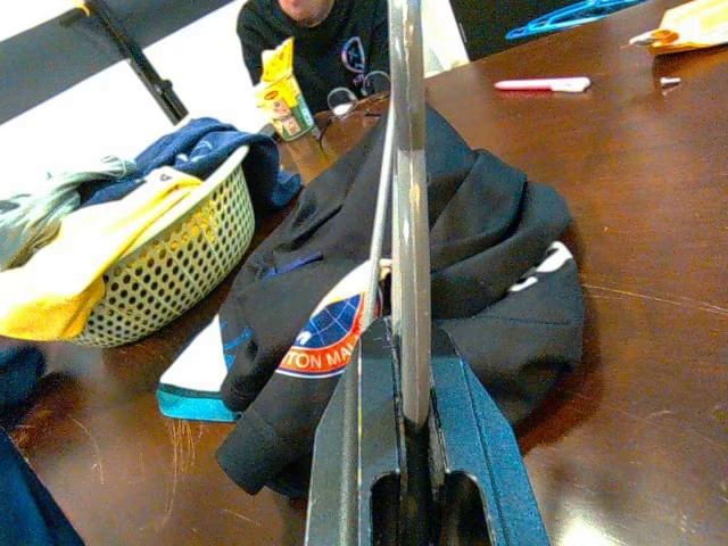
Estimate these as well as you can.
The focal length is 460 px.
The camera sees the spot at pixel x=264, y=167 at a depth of 19.9 inches.
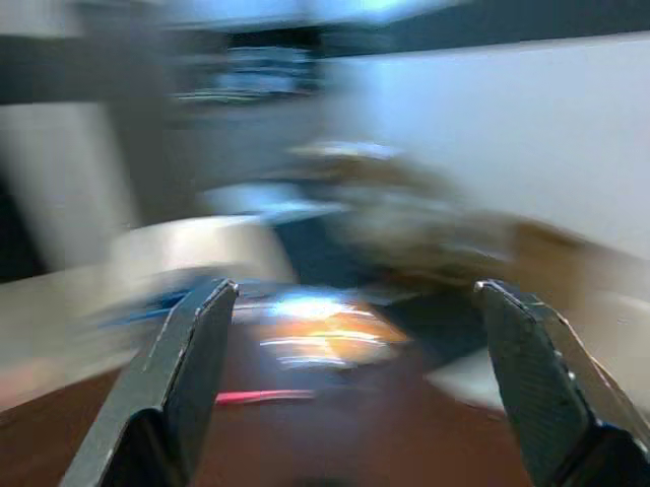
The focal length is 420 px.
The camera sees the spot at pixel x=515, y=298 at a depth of 3.8 inches.
